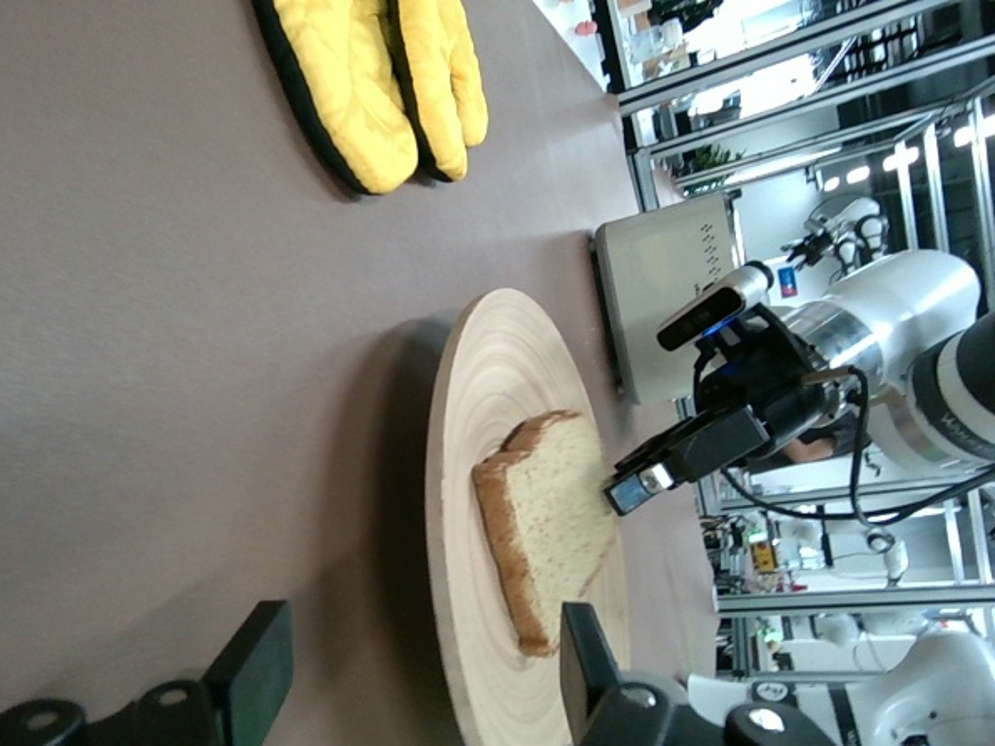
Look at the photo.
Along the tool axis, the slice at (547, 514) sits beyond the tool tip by 21.1 centimeters.
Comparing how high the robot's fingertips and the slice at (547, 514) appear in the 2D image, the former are lower.
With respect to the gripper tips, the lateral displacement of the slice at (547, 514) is 5.8 centimeters right.
